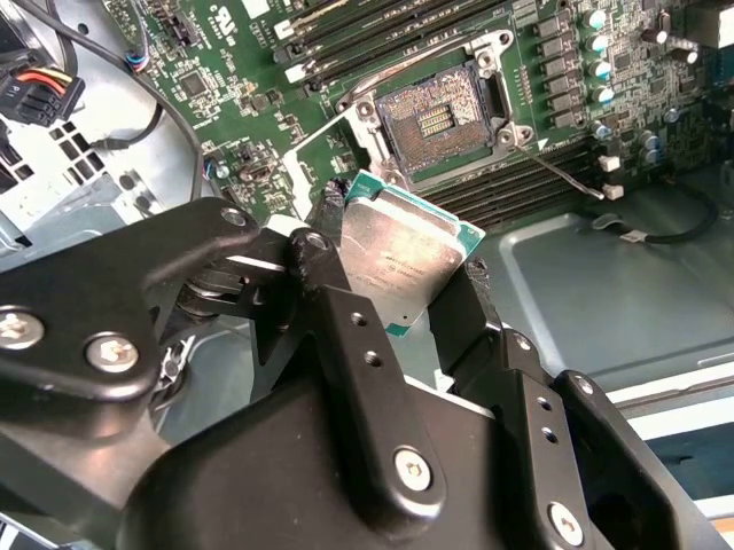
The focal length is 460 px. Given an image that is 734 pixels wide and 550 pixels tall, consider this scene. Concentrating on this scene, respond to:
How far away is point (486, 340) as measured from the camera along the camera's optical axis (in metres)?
0.122

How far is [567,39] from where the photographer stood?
0.788 feet

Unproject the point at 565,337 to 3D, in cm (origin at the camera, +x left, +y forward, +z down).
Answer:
(-10.3, 23.1, 3.3)

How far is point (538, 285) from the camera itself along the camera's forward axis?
10.54 inches

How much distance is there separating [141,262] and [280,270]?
0.125ft

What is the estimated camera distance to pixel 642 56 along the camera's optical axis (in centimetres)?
24.6

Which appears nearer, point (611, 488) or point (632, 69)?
point (611, 488)

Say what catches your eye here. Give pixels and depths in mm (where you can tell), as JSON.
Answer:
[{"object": "cpu cover", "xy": [323, 155], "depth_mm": 281}, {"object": "thin locking lever", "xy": [561, 174]}]

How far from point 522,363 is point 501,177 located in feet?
0.657

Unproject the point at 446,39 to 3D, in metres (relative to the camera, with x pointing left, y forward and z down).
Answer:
(-0.043, 0.241, -0.125)

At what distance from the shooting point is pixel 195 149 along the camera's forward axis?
26.6cm

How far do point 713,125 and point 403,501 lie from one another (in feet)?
1.009

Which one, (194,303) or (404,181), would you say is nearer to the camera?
(194,303)

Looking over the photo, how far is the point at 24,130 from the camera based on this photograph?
24.3cm

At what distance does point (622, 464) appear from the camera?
0.299ft

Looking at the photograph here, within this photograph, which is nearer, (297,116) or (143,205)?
(297,116)

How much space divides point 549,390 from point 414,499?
0.054 metres

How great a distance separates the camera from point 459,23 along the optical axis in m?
0.237
